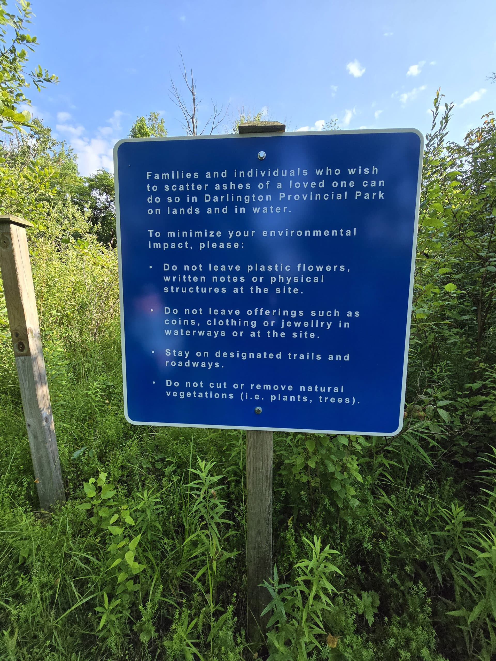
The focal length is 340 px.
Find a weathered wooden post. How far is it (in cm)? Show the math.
Position in the image: (258, 490)
Endpoints: (258, 641), (262, 122)
Size in the image = √((262 - 258)² + (641 - 122)²) = 519 px
True size ≈ 135.2 cm
Distance = focal length · true size / size in the image = 340 · 135.2 / 519 = 88.6 cm
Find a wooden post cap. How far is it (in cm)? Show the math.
Position in the image: (262, 127)
Endpoints: (238, 127), (285, 127)
Size in the image = 285 - 238 = 47 px
True size ≈ 9.9 cm
Distance = focal length · true size / size in the image = 340 · 9.9 / 47 = 71.6 cm
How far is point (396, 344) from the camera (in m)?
0.761
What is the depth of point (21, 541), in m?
0.988
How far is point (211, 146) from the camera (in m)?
0.752
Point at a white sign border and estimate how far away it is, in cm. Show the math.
Position in the image: (280, 136)
Endpoints: (233, 133), (317, 432)
Size in the image = √((317 - 233)² + (432 - 133)²) = 311 px
True size ≈ 67.2 cm
Distance = focal length · true size / size in the image = 340 · 67.2 / 311 = 73.5 cm
